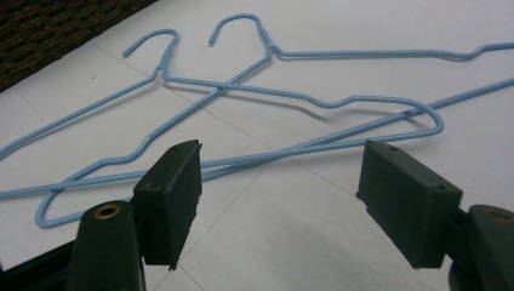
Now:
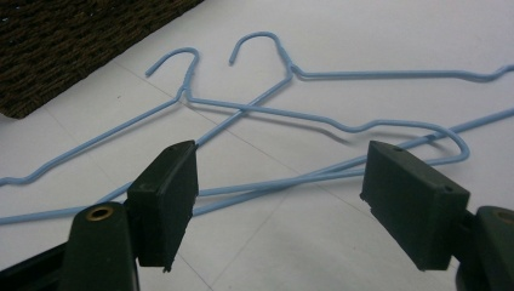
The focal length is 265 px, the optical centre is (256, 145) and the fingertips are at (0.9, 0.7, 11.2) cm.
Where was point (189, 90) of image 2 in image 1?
[166, 70]
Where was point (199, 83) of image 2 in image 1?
[177, 63]
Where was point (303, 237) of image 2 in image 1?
[276, 211]
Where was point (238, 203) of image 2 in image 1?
[210, 179]
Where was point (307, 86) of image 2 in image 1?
[286, 65]
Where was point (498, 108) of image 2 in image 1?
[475, 85]
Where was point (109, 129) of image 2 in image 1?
[80, 108]
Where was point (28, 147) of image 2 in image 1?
out of view
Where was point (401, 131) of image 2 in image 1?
[379, 108]
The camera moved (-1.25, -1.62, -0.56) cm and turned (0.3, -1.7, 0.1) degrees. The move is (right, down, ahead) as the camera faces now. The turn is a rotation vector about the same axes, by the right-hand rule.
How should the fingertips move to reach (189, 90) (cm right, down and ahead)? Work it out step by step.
Same point in image 1: (166, 70)
Lens distortion: small
With the camera's turn undone = (166, 70) rotated by (-0.3, 1.7, -0.1) degrees = (175, 72)
Shift in y = 72 - 90 = -18 px
Pixels from centre = 72 - 145 = -73 px
Depth = (focal length · move down - pixels from centre · move ahead) / shift = (265 · (-1.62) - (-73) · (-0.56)) / (-18) = (-429.3 - 40.88) / (-18) = -470.18 / (-18) = 26.1 cm
Right of the camera = (x - centre x) · depth / focal length = (189 - 256) · 26.1 / 265 = -6.6 cm
Down from the camera = (y - centre y) · depth / focal length = (90 - 145) · 26.1 / 265 = -5.4 cm
Offset = (right, down, depth) - fingertips = (-6.6, -5.4, 26.1) - (0.9, 0.7, 11.2) = (-7.5, -6.1, 14.9) cm
Between the fingers? no
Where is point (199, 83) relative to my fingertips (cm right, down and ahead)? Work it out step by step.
Same point in image 1: (177, 63)
Lens distortion: small
With the camera's turn undone = (177, 63) rotated by (-0.3, 1.7, -0.1) degrees = (185, 65)
Shift in y = 65 - 83 = -18 px
Pixels from centre = 65 - 145 = -80 px
Depth = (focal length · move down - pixels from centre · move ahead) / shift = (265 · (-1.62) - (-80) · (-0.56)) / (-18) = (-429.3 - 44.8) / (-18) = -474.1 / (-18) = 26.3 cm
Right of the camera = (x - centre x) · depth / focal length = (199 - 256) · 26.3 / 265 = -5.7 cm
Down from the camera = (y - centre y) · depth / focal length = (83 - 145) · 26.3 / 265 = -6.2 cm
Offset = (right, down, depth) - fingertips = (-5.7, -6.2, 26.3) - (0.9, 0.7, 11.2) = (-6.6, -6.9, 15.1) cm
Between the fingers? no
